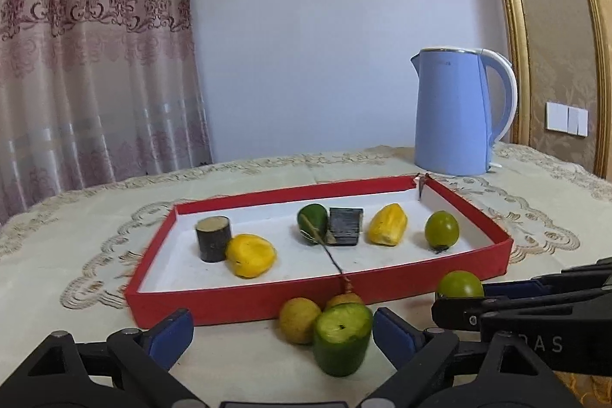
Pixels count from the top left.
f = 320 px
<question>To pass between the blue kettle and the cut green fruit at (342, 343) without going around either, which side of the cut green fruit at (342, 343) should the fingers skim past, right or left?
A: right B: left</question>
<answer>A</answer>
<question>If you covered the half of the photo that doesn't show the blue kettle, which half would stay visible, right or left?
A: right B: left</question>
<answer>A</answer>
